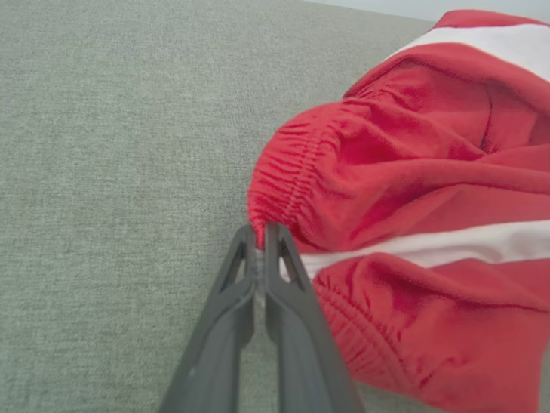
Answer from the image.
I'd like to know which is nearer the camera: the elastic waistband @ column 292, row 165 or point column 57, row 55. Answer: elastic waistband @ column 292, row 165
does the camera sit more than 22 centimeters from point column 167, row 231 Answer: No.
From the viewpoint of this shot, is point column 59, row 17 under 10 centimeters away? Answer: No.
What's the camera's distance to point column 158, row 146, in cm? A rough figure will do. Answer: 18
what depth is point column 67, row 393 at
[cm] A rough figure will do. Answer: 12
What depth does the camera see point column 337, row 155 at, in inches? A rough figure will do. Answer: 5
